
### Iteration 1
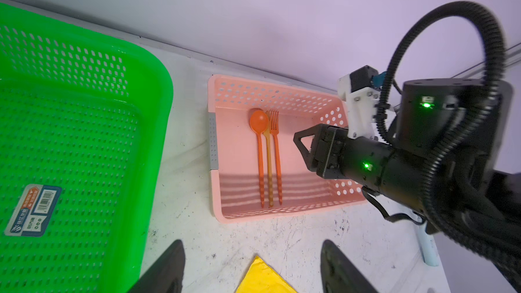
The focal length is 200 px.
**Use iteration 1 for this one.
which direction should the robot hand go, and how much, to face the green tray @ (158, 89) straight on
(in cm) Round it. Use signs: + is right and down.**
-12, -3


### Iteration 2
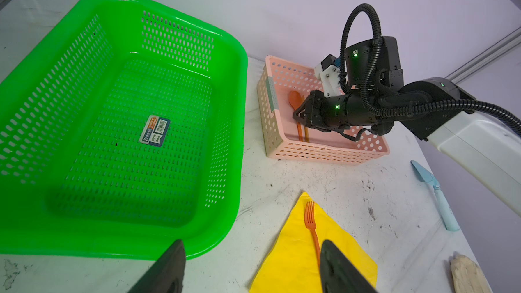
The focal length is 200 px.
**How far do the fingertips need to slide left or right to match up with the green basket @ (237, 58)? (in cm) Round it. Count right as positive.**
-3

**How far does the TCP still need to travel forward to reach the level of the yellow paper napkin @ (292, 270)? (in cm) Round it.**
14

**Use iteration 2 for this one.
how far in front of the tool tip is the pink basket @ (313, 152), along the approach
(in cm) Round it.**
29


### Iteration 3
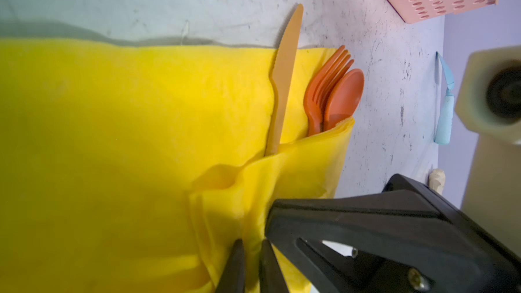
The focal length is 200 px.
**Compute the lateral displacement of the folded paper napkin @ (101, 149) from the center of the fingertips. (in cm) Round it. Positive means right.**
-5

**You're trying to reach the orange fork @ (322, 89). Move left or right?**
right


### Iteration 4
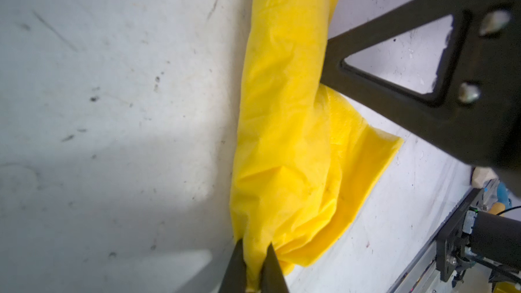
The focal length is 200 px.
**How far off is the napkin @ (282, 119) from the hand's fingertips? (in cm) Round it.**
6


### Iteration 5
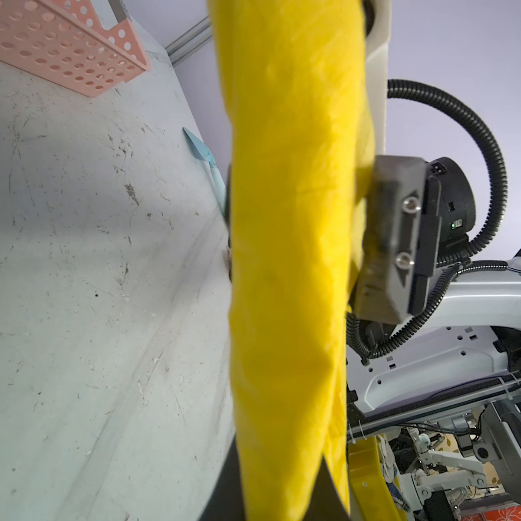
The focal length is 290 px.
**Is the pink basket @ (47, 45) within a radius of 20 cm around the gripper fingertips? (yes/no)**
no

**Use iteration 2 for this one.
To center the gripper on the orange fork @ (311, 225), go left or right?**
right

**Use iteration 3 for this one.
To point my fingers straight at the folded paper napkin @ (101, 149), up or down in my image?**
up

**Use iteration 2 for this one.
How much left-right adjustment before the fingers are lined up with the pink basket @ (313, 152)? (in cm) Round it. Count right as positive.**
+12

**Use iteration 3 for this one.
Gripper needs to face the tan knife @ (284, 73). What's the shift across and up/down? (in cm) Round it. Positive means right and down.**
+2, -7

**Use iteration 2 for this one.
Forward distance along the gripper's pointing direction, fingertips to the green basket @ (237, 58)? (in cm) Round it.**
35

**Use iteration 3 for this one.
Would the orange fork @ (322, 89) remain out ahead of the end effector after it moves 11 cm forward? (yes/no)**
no

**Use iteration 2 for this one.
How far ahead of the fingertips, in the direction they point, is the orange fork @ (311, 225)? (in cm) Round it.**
20

